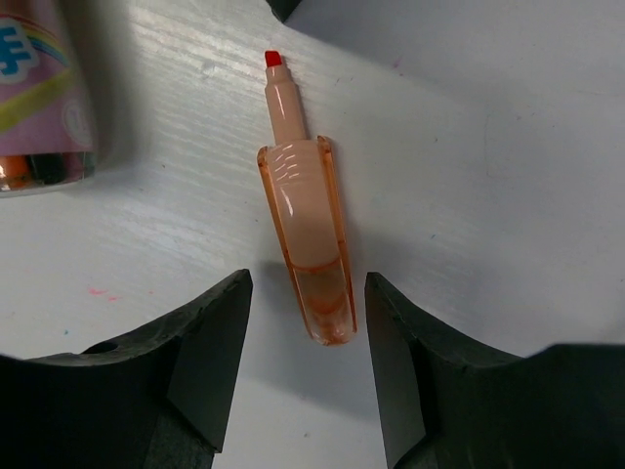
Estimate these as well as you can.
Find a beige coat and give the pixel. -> This photo doesn't show any beige coat.
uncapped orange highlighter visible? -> Yes.
